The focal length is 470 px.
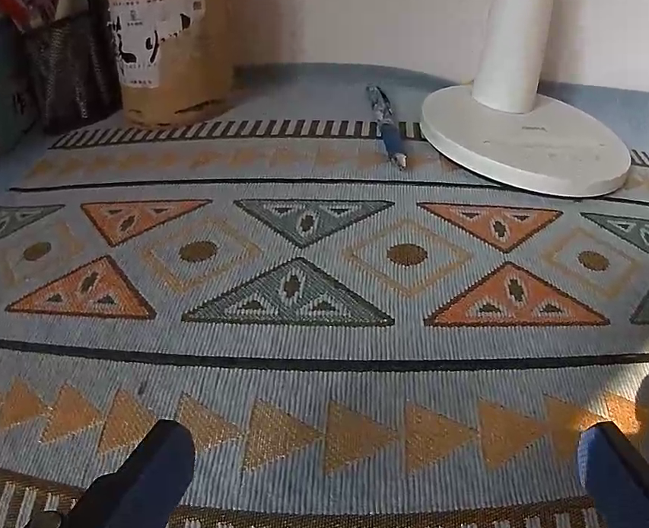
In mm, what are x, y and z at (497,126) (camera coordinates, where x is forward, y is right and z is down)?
(297, 116, -96)

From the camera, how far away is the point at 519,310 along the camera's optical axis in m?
0.19

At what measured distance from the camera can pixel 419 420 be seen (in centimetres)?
15.2

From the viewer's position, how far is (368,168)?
28.0 cm

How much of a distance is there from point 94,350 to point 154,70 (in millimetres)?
215

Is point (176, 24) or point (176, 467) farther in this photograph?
point (176, 24)

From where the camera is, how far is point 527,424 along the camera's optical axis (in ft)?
0.48

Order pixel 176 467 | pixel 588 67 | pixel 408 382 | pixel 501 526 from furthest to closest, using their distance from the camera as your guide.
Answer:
pixel 588 67 → pixel 408 382 → pixel 501 526 → pixel 176 467

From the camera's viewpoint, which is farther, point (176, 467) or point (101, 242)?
point (101, 242)

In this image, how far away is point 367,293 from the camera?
0.654 feet

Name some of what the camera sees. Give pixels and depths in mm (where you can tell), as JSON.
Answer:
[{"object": "black mesh pen cup", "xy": [70, 68]}, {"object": "brown pen holder", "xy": [171, 41], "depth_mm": 290}, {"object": "blue pen", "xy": [389, 129], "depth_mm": 307}]

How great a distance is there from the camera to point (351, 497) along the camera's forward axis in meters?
0.13

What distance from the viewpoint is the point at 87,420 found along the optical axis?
151mm

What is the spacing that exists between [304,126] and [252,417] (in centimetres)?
22.9

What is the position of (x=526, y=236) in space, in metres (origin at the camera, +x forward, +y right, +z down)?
(0.229, 0.105, -0.015)

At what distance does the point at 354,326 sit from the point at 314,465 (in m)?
0.06

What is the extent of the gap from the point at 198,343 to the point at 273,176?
5.01 inches

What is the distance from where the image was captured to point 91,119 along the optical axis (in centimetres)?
35.3
